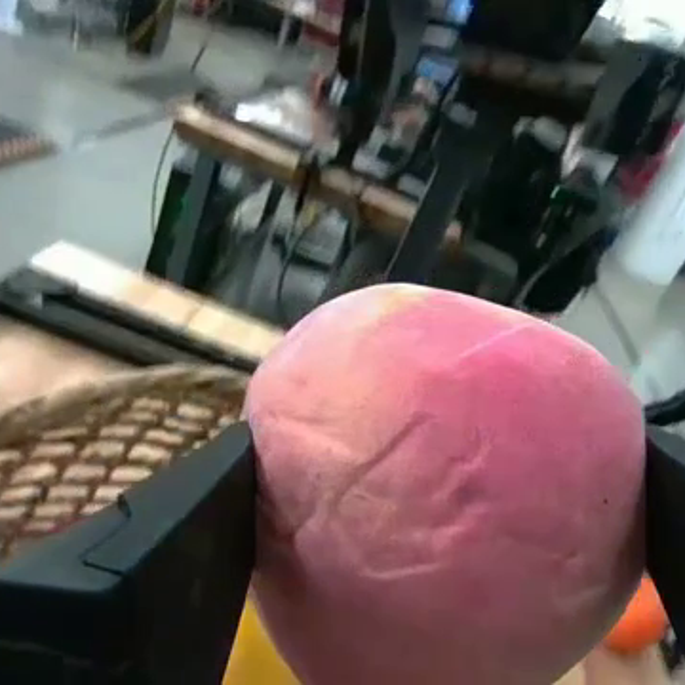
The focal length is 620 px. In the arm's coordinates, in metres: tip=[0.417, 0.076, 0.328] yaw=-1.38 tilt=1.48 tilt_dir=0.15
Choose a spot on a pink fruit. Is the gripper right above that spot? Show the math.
Pink fruit: pixel (446, 421)
Going straight down, the gripper lands at: (458, 455)
Error right in the picture ≈ -0.010 m
Error up in the picture ≈ -0.016 m (measured parallel to the ground, though from here the point appears above the landing spot)
Picture right, in the arm's axes = (cos(yaw), sin(yaw)) = (cos(-1.38), sin(-1.38)) = (0.190, -0.982)
Picture up, in the arm's axes = (-sin(yaw), cos(yaw)) = (0.982, 0.190)
Move = error right × picture right + error up × picture up = -0.010 × (0.190, -0.982) + (-0.016) × (0.982, 0.190) = (-0.018, 0.007) m
New position = tip + move = (0.417, 0.076) + (-0.018, 0.007) = (0.399, 0.083) m
Distance to move = √((-0.018)² + 0.007²) = 0.019 m
Lined up (within 0.02 m)? 0.019 < 0.02, so yes
